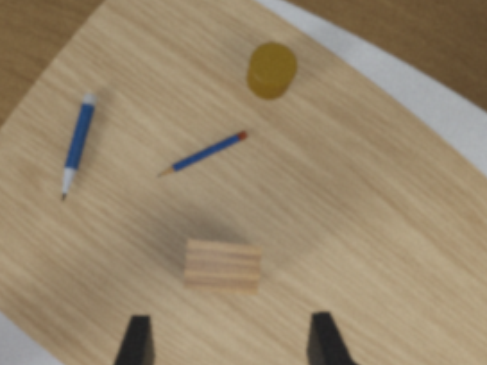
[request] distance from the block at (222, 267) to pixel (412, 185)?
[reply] Roughly 20.8 cm.
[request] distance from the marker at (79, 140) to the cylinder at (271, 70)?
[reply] Roughly 18.2 cm.
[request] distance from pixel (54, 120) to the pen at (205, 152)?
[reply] Roughly 14.9 cm.
